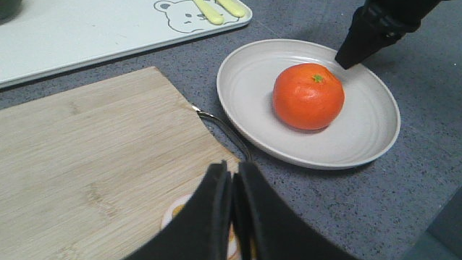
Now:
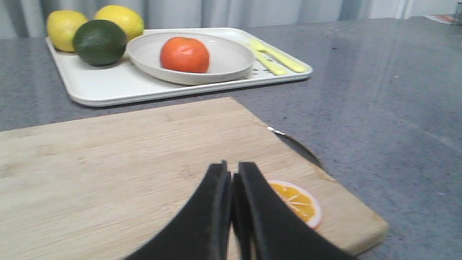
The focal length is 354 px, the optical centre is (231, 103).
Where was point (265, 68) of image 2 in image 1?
[199, 12]
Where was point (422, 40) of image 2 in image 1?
out of view
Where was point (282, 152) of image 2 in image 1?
[208, 148]
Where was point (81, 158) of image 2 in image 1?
out of view
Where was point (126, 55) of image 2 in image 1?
[24, 2]
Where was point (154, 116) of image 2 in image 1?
[55, 107]
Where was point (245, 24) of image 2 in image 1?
out of view
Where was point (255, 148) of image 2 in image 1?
[177, 145]
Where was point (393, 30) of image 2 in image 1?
out of view
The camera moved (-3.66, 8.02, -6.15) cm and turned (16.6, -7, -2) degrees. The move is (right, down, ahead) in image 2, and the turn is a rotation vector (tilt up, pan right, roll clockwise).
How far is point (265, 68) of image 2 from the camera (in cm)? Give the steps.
In image 1: (199, 12)
Lens distortion: small
With the camera's turn undone = (199, 12) rotated by (-16.6, 7, 2) degrees = (244, 116)
Parallax in y = 116 − 68 = 48 px
Pixels from centre = 116 − 103 = 13 px
Depth = (focal length × move down − pixels from centre × move ahead) ÷ parallax = (354 × 8.02 − 13 × (-6.15)) ÷ 48 = (2839.08 − (-79.95)) ÷ 48 = 2919.03 ÷ 48 = 60.8 cm
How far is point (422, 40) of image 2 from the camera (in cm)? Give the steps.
In image 1: out of view, so can't triangulate
Depth by eye ≈ 92.6 cm
